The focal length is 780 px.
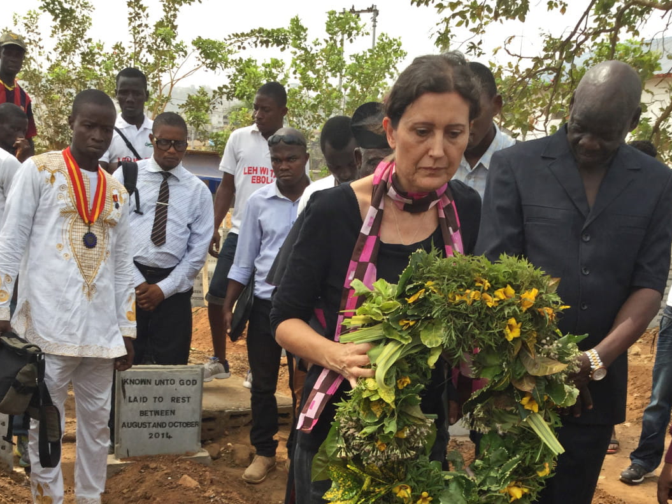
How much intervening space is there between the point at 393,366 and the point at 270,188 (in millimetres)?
3603

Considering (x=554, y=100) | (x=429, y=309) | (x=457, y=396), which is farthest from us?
(x=554, y=100)

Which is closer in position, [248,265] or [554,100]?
[248,265]

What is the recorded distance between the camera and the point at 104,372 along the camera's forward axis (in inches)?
173

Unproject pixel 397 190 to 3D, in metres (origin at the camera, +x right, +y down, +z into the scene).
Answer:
(0.19, -0.19, 2.41)

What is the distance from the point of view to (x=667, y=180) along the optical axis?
2.83m

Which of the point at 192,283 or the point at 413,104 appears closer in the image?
the point at 413,104

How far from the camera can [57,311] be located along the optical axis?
414 cm

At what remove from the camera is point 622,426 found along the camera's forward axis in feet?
25.2

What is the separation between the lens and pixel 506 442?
2084 mm

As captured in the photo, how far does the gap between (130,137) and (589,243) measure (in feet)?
15.7

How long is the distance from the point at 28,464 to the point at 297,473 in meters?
3.68

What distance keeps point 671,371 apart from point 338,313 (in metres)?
4.04

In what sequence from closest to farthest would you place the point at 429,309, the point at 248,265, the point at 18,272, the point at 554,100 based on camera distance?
the point at 429,309
the point at 18,272
the point at 248,265
the point at 554,100

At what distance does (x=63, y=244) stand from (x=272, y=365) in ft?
5.72

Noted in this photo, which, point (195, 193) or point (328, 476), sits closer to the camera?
point (328, 476)

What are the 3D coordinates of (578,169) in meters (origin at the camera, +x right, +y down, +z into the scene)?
(0.89, -0.30, 2.86)

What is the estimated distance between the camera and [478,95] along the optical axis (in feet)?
7.74

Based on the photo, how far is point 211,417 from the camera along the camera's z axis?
632cm

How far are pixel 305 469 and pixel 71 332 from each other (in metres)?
2.12

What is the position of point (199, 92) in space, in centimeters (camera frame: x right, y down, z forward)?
(-252, -295, 1444)

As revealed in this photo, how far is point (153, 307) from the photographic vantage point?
538cm

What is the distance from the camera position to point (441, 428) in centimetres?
245
